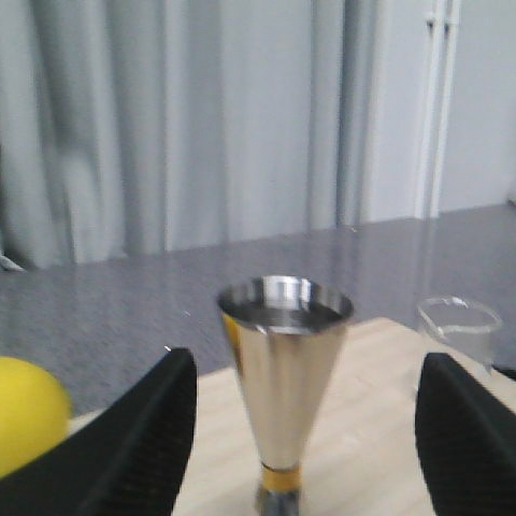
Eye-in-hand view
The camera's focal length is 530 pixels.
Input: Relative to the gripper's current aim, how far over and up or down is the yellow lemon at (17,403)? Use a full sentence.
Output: For a straight-on approach to the yellow lemon at (17,403), shift the end effector 119 millimetres left and 69 millimetres down.
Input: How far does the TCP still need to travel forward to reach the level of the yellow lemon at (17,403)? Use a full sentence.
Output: Depth-wise, along the approach, the yellow lemon at (17,403) lies in front of the fingers by 85 millimetres.
